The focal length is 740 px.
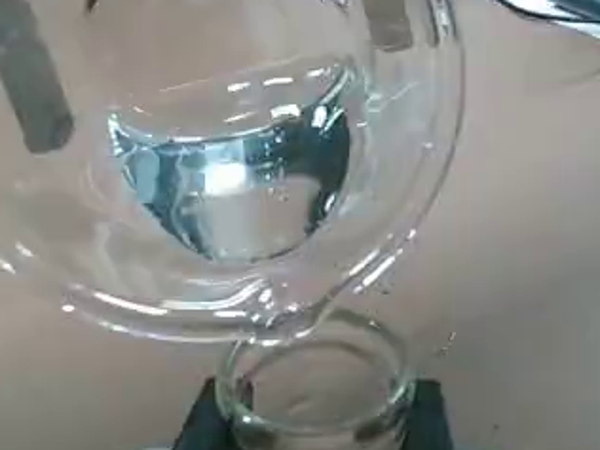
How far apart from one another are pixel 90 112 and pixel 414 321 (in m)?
0.225

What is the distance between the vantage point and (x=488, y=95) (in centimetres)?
54.3

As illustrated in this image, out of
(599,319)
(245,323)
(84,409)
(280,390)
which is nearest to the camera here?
(280,390)

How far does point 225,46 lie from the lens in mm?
185

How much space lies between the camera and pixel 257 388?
153 mm

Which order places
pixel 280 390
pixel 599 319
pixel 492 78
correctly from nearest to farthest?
1. pixel 280 390
2. pixel 599 319
3. pixel 492 78

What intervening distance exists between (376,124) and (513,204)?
10.62 inches

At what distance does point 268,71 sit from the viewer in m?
0.186

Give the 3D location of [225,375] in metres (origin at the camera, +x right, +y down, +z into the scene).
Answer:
(-0.015, 0.030, 0.153)

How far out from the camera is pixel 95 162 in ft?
0.620

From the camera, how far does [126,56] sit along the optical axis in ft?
0.612

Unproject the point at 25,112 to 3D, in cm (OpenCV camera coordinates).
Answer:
(-6.7, -2.8, 18.4)

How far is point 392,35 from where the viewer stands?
17.8 cm

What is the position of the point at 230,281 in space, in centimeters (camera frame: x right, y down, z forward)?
(-1.6, 1.3, 18.3)

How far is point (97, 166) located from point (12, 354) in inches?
10.60

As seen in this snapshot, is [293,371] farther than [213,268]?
No

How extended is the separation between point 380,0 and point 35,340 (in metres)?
0.323

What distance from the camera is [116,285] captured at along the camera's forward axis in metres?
0.185

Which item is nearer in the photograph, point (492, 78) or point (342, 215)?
point (342, 215)

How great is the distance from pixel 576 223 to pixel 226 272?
0.279m

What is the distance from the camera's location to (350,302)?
392mm

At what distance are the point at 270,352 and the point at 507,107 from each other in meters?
0.412
